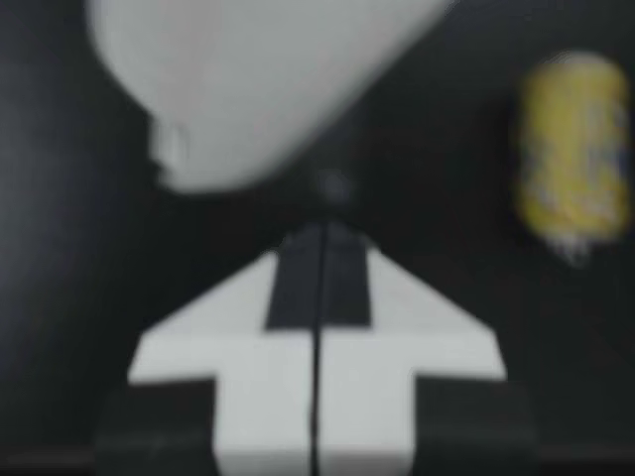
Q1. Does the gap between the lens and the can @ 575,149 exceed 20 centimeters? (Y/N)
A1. Y

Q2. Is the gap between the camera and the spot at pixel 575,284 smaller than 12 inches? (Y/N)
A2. N

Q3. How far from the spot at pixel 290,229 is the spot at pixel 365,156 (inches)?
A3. ~2.9 inches

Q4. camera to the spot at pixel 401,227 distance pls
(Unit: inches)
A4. ~16.7 inches

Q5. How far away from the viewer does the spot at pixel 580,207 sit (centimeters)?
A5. ~40.4 centimeters

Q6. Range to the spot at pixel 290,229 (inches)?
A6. ~15.7 inches

